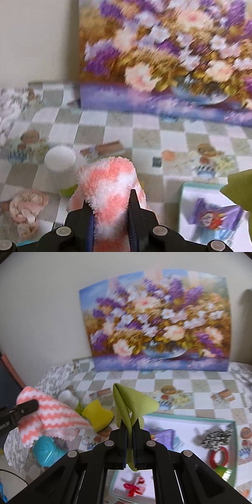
range to the pink crumpled cloth at (25,206): 283 mm
the fluffy orange-and-white striped cloth at (109,197) camera depth: 94 mm
camera range to the white-capped bottle at (60,163): 270 mm
measured depth of point (214,126): 492 mm
